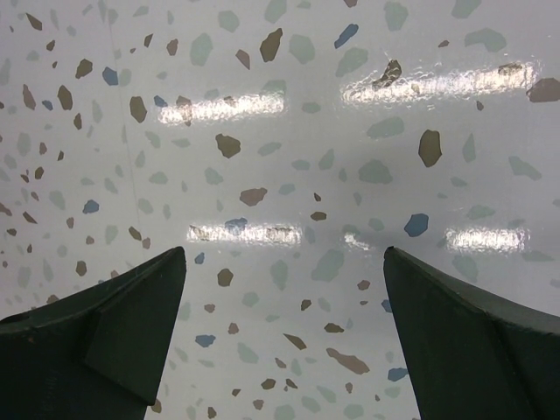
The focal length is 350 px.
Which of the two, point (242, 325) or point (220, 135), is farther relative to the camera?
point (242, 325)

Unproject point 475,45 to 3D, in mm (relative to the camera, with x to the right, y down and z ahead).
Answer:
(98, -89, 177)

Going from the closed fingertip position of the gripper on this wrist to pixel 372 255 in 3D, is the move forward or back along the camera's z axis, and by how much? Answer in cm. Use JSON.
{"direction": "forward", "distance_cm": 6.8}

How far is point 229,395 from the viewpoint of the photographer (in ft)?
0.920

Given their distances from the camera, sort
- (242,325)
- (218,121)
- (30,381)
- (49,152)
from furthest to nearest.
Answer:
(49,152)
(242,325)
(218,121)
(30,381)

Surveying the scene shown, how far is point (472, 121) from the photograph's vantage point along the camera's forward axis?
0.185 meters

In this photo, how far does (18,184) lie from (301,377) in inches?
11.76

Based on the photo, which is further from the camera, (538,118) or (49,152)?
(49,152)

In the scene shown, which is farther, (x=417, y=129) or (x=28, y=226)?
(x=28, y=226)

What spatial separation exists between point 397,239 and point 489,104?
0.089 metres

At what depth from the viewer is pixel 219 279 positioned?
0.259 metres

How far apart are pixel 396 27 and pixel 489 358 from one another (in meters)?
0.176

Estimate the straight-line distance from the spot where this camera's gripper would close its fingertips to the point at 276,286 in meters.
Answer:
0.101

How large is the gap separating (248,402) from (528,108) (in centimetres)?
27.7

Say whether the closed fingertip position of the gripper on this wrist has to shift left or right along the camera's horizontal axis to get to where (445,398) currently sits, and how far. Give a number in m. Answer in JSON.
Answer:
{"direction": "right", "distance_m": 0.045}

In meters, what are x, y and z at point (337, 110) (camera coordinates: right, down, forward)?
(0.030, -0.063, 0.206)

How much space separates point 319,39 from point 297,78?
25mm

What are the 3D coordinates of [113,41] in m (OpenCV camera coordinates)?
(-0.125, -0.125, 0.245)

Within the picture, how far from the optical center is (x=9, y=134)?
0.977 ft

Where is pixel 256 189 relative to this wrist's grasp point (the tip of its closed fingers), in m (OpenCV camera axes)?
(-0.019, -0.036, 0.084)

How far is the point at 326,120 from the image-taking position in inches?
8.23

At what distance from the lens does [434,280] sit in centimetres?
10.3

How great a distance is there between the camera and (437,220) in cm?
20.1

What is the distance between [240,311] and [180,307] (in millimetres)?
54

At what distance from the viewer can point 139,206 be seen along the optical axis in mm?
269

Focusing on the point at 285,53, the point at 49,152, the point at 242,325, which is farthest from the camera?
the point at 49,152

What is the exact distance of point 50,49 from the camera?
0.264 m
